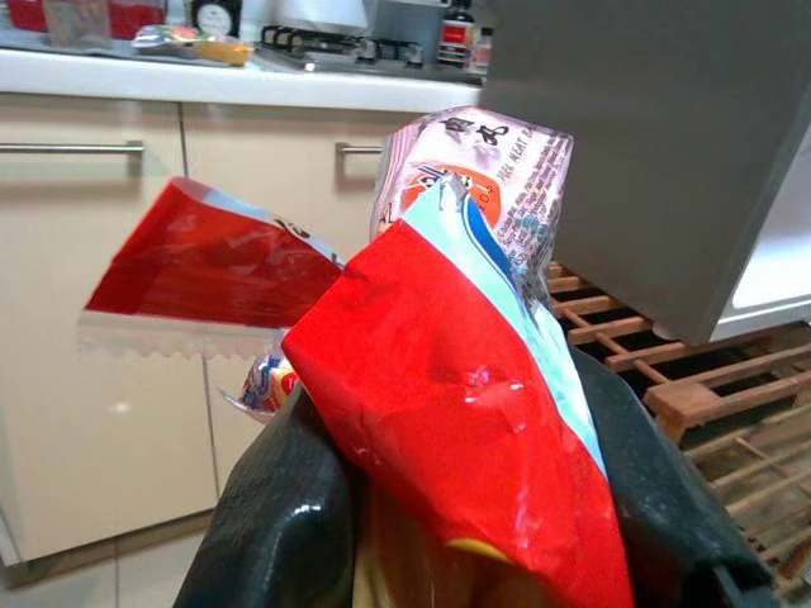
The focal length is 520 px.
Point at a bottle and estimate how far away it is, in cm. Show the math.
Position in the image: (458, 22)
Endpoints: (441, 30), (471, 35)
Size in pixels = sqrt((471 - 441)^2 + (35 - 30)^2) = 30 px
True size: about 5.7 cm
Depth = focal length * true size / size in pixels = 520 * 5.7 / 30 = 98.8 cm
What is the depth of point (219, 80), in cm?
58.6
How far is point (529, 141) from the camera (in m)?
0.097
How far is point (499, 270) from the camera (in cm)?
6.5
